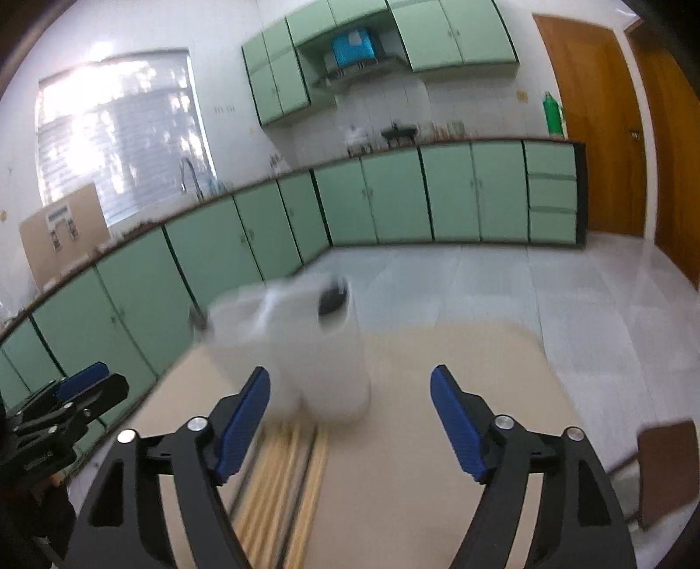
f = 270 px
How much farther off is the spot at pixel (364, 126) than the spot at pixel (412, 426) in centimeters? Just the number.
Answer: 196.0
How much farther off is the spot at pixel (377, 475) than the spot at pixel (230, 421) in centimeters? Just the number.
Answer: 11.1
How far off is the spot at pixel (238, 94) from whoever took this picture in centimeters? Just the number.
Answer: 186.0
How far from the camera would you say the spot at pixel (209, 346) is in centimeters? Just the number.
Answer: 20.0
From the camera, how far is the spot at pixel (393, 444) in centimeters? Just the number.
Answer: 21.0
Distance from the spot at pixel (393, 444) to the spot at pixel (230, 421) in centimeters? Just the number.
Answer: 18.0
Now find how far the spot at pixel (377, 475) is from the spot at pixel (238, 94). (Unit: centimeters) Just the number.
Answer: 288.3
